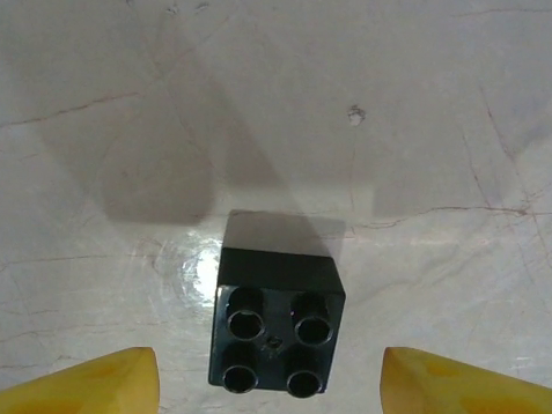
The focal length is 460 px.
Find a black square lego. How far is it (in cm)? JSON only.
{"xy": [276, 319], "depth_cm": 11.4}
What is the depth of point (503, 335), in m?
0.14
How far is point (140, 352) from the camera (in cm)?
8.5
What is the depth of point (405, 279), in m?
0.13
